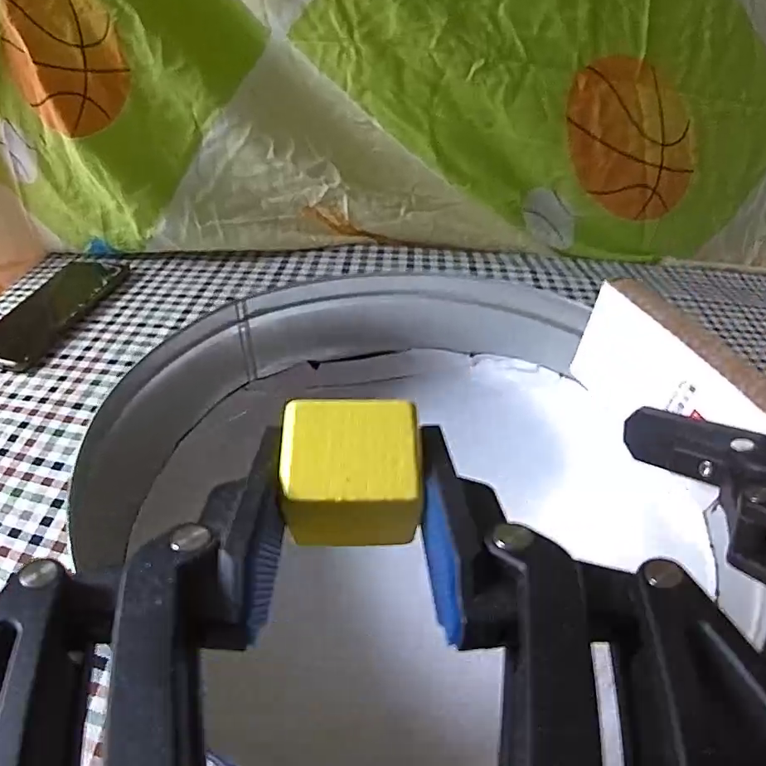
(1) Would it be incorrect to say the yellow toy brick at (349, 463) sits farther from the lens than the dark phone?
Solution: yes
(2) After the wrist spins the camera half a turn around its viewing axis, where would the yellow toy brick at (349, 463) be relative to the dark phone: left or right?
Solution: left
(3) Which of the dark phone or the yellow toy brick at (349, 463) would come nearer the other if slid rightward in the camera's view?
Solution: the dark phone
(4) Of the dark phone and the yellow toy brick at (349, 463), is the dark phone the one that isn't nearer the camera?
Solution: yes
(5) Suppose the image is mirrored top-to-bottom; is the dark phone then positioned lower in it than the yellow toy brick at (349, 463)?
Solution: yes
